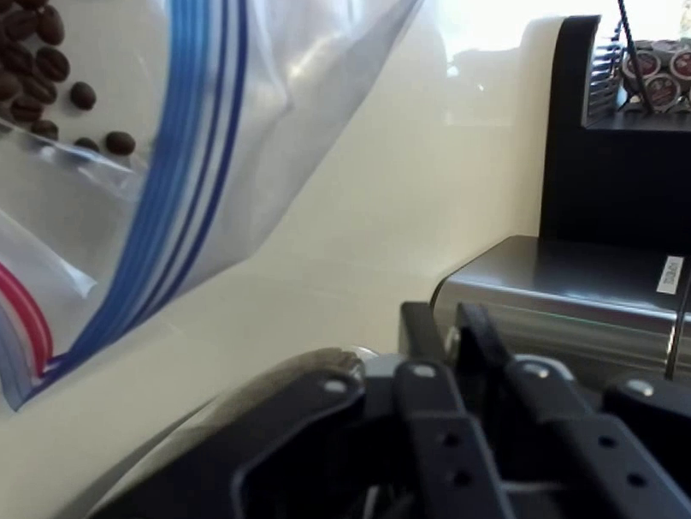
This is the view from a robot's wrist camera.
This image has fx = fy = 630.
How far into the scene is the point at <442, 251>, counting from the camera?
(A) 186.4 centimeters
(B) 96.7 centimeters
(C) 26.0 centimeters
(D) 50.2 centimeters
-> (D) 50.2 centimeters
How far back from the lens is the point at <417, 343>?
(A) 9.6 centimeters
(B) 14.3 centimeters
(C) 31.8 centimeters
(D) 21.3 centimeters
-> (B) 14.3 centimeters
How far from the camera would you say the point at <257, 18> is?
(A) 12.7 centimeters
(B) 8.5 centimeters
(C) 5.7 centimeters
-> (A) 12.7 centimeters
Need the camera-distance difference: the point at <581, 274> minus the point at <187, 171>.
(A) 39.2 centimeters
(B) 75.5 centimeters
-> (A) 39.2 centimeters
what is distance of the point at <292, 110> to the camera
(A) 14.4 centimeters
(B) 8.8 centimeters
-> (A) 14.4 centimeters
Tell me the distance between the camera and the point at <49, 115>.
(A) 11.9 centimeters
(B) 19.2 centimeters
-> (B) 19.2 centimeters
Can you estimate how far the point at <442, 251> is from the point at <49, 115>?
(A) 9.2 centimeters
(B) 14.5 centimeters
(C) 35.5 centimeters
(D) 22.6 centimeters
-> (C) 35.5 centimeters
